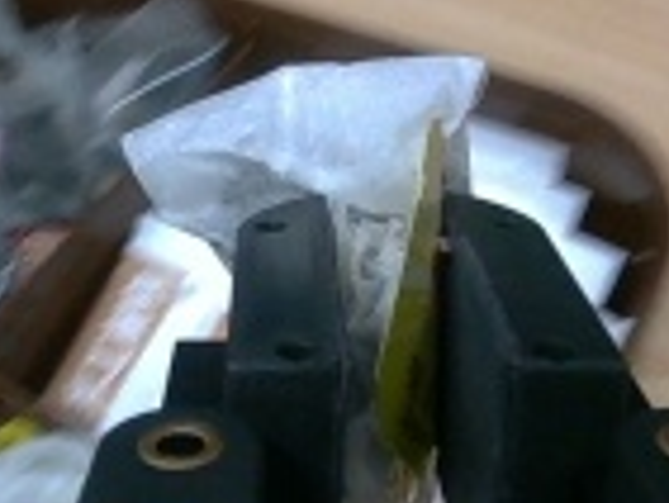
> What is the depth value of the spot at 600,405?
Depth: 7.6 cm.
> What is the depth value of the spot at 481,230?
Depth: 9.6 cm.
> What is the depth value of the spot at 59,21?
Depth: 31.1 cm.
